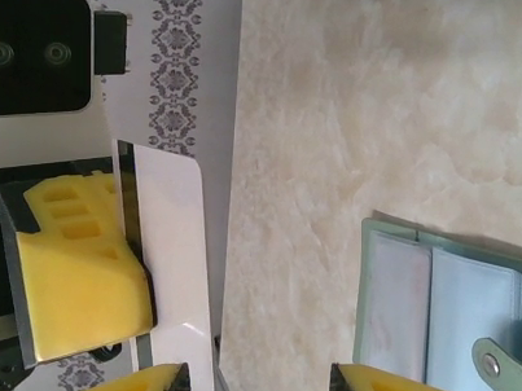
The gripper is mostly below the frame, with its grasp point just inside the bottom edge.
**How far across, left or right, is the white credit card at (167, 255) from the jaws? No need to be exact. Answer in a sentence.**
For the fingers to line up with the white credit card at (167, 255), the hand should shift 2 centimetres left.

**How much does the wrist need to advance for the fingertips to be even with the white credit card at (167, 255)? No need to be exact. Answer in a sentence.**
Projected onto the approach axis, the distance from the fingertips to the white credit card at (167, 255) comes to 3 centimetres.

